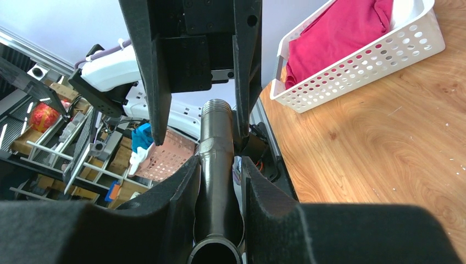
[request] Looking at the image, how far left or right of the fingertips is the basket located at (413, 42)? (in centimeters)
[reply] Around 26.4 cm to the right.
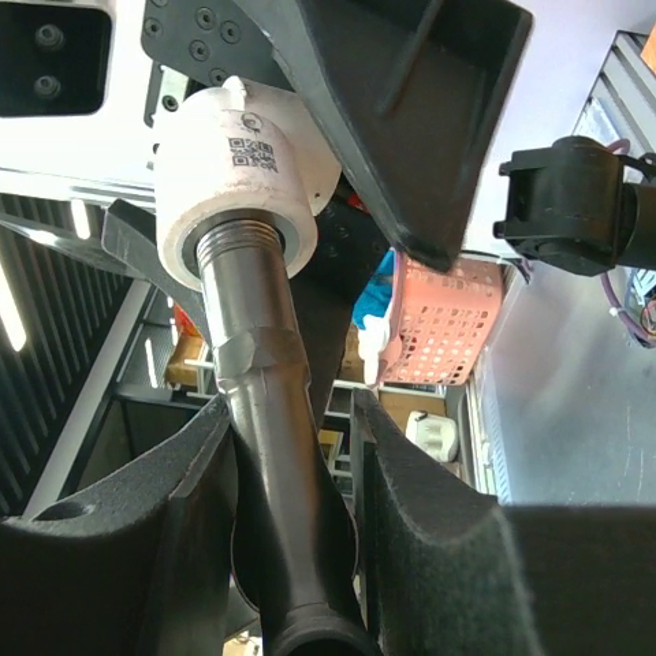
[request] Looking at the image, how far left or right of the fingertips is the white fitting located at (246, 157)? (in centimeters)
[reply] Around 1.2 cm to the left.
